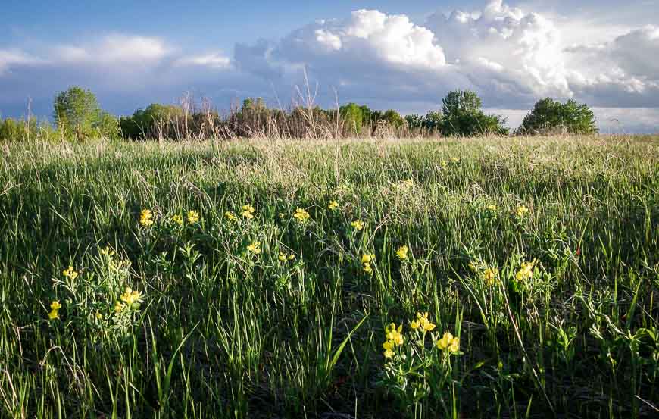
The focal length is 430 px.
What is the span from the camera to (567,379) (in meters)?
1.86

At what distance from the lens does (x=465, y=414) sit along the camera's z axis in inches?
66.6

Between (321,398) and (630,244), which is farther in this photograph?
(630,244)

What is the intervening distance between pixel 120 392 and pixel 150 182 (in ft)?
10.3

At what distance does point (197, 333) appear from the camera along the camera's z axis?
2.23 meters

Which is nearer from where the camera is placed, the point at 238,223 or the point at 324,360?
the point at 324,360

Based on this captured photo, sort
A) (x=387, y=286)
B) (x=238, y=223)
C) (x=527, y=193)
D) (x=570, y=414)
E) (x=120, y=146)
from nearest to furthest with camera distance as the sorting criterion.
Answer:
(x=570, y=414) → (x=387, y=286) → (x=238, y=223) → (x=527, y=193) → (x=120, y=146)

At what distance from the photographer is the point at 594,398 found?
1711 mm

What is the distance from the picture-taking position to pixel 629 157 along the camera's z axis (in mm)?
6441

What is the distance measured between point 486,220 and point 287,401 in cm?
212

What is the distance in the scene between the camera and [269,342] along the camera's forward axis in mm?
2131

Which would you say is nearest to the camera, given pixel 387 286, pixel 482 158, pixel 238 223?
pixel 387 286

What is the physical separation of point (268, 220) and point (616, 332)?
7.26ft

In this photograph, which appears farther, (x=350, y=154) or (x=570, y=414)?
(x=350, y=154)

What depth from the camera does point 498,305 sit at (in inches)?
83.7

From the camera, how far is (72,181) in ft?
15.1

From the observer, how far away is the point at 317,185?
13.7 feet

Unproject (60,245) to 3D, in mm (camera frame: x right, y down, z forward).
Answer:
(-2112, 279, 3375)

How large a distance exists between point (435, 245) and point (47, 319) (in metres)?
2.30

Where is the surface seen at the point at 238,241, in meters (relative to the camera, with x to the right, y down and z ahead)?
(-0.60, 0.21, 2.83)

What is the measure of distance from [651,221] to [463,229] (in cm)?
154

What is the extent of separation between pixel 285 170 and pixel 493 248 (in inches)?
102

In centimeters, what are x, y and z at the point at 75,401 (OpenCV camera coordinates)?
(-107, 81, 182)
